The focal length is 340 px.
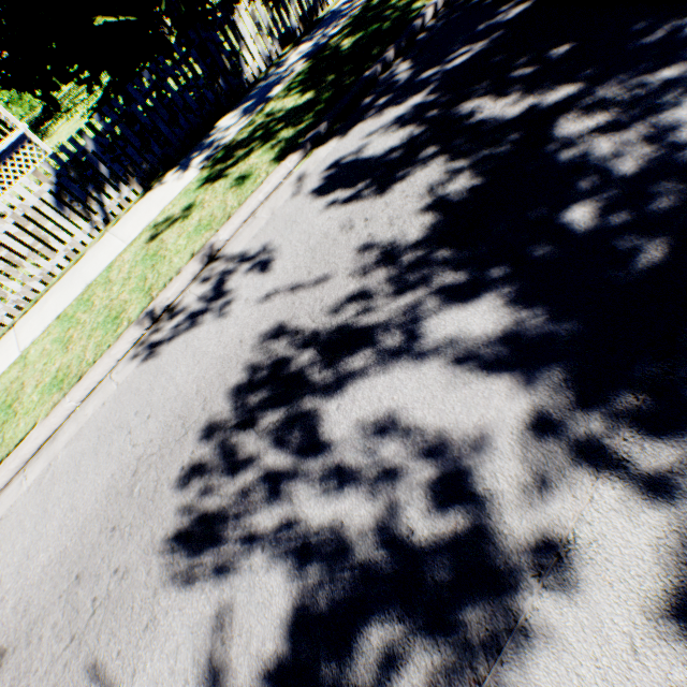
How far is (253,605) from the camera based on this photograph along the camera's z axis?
2105mm

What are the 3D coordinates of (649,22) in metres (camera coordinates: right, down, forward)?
(2.89, -3.04, 3.24)

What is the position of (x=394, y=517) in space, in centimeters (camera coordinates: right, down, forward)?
(30, 103, 203)

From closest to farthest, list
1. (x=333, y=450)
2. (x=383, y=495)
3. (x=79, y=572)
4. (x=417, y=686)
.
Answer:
1. (x=417, y=686)
2. (x=383, y=495)
3. (x=333, y=450)
4. (x=79, y=572)

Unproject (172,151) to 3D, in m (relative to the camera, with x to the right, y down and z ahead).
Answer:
(-3.34, -3.74, 6.70)

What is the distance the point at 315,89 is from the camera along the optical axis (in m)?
5.54

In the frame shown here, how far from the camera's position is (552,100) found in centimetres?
326

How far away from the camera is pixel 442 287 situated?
8.89 feet

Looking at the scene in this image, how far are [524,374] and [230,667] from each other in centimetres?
245

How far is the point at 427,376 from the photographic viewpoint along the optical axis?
239cm

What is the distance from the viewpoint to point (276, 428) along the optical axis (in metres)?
2.69

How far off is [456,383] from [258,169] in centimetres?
432

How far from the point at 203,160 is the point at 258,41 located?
10.3 feet

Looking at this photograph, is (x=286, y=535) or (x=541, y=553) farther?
(x=286, y=535)

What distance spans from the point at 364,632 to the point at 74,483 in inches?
125

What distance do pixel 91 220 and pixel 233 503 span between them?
6329 millimetres

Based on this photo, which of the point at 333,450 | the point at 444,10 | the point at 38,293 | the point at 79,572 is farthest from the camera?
the point at 38,293

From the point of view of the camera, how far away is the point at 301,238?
151 inches

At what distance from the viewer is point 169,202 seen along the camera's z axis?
573 centimetres

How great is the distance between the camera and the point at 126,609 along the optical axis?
2.46m

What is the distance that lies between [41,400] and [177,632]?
348cm

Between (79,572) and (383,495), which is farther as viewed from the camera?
(79,572)
